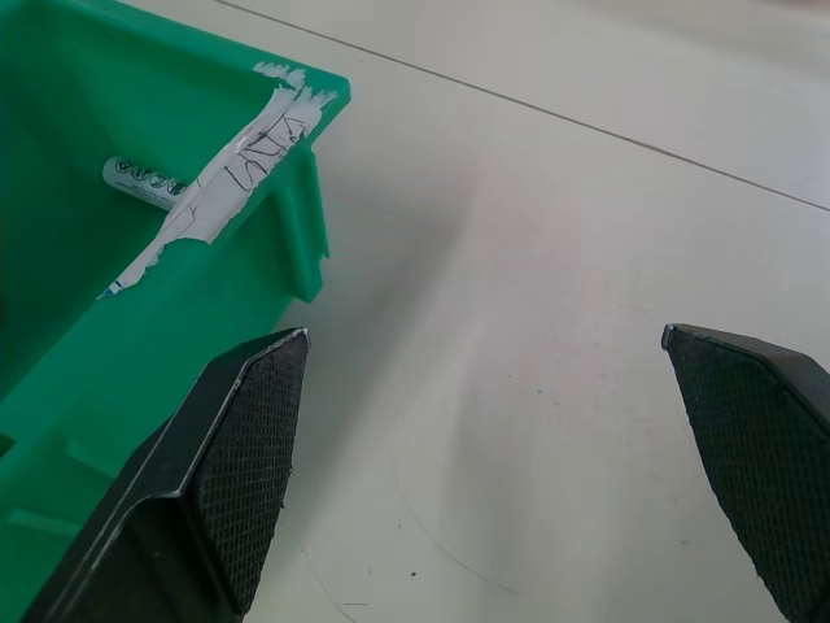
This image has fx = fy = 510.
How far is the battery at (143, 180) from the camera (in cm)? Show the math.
Actual size ≈ 1.2 cm
Edges: (136, 198), (148, 169)
Size in the image = √((148 − 136)² + (198 − 169)²) = 31 px
Distance from the camera = focal length × actual size ÷ size in the image = 510 × 1.2 ÷ 31 = 19.7 cm
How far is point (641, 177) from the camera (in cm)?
23.7
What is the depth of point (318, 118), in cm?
14.3
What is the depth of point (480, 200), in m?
0.22
